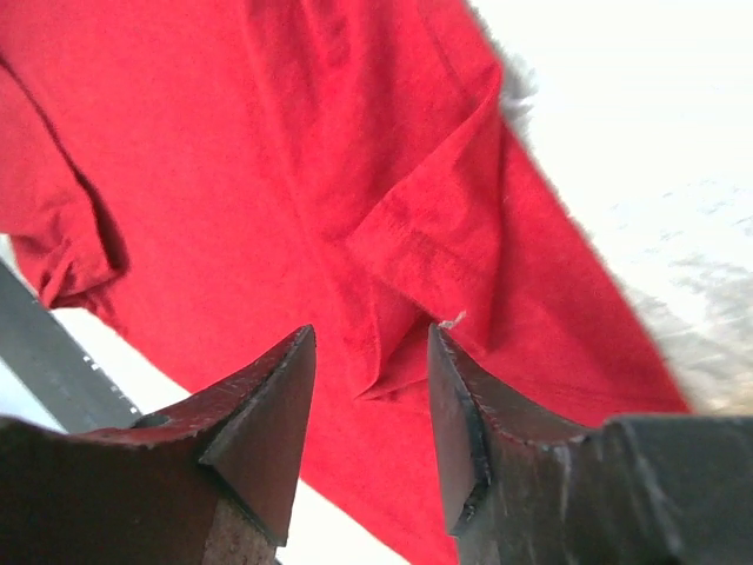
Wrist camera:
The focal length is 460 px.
Q1. Is the gripper pointing at the t-shirt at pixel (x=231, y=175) tightly enough, meaning within 2 inches?
A1. no

Q2. How far away along the pointing direction is the t-shirt from the gripper fingertips (inches)? Digits only.
A2. 5.1

